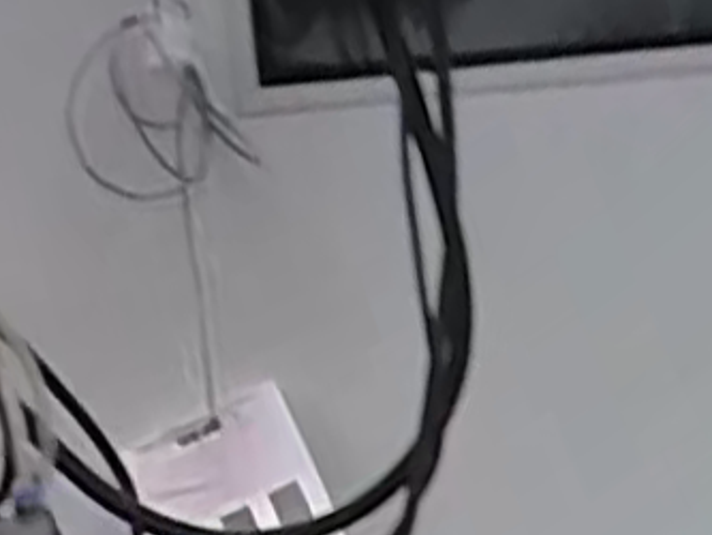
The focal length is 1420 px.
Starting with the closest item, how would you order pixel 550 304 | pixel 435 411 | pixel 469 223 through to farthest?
pixel 435 411 < pixel 469 223 < pixel 550 304

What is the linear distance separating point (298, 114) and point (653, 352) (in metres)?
0.51

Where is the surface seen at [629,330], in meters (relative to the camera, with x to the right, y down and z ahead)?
(0.313, 0.072, 1.602)

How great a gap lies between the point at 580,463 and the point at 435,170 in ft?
2.76

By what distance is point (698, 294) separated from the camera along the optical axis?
1.63 m

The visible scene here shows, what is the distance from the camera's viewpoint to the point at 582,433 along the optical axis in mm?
1635

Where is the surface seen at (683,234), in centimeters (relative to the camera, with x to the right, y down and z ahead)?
(37.7, -3.9, 161.0)

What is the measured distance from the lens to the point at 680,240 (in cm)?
160.9

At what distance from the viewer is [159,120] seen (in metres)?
1.80

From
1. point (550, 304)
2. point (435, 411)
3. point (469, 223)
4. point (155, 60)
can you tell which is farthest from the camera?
point (155, 60)

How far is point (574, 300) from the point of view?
60.33 inches

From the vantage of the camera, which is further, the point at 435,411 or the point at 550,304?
the point at 550,304

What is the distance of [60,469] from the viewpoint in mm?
941

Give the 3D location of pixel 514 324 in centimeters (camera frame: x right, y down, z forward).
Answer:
(16.9, 6.0, 150.2)

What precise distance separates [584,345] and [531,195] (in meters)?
0.23

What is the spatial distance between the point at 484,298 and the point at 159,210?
0.46m

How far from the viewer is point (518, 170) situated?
1415 mm

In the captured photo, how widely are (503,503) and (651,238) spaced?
0.35 m

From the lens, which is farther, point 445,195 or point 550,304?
point 550,304

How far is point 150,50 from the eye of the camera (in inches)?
65.56

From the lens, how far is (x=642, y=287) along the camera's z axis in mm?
1587

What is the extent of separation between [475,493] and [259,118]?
1.686ft

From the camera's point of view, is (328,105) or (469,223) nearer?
(469,223)
